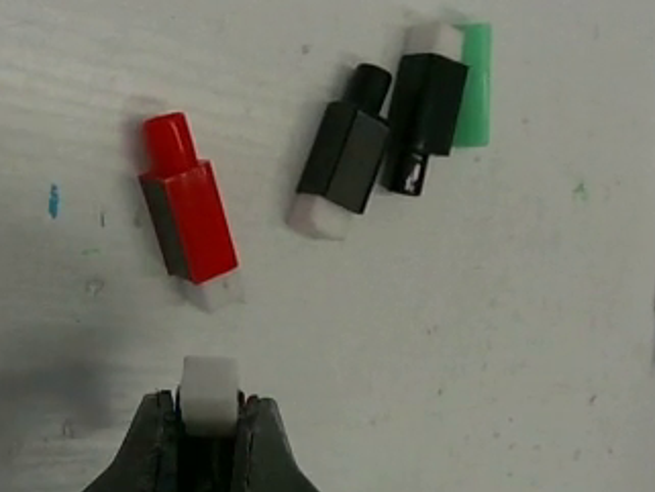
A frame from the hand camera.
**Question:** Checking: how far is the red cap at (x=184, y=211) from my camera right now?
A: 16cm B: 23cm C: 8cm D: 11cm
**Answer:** A

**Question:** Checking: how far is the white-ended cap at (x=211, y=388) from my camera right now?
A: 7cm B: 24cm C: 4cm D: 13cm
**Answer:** D

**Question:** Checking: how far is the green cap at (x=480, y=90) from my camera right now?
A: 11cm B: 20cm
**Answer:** B

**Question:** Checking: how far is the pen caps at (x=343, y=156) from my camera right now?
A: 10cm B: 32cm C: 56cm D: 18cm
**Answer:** D

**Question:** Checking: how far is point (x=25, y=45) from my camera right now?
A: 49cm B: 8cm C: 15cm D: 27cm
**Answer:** C

